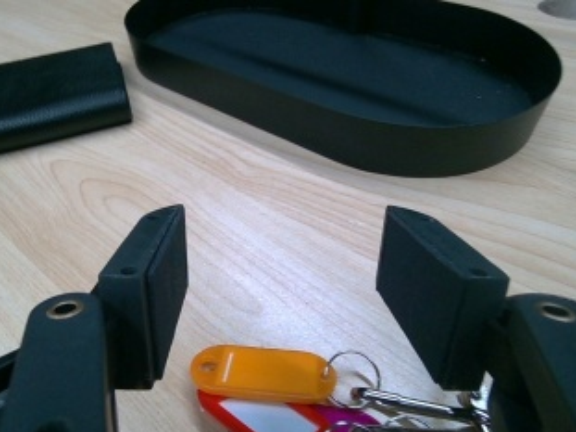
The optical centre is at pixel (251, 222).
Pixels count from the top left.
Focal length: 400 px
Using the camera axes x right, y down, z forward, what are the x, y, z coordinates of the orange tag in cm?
[-0.1, 4.9, 13.0]
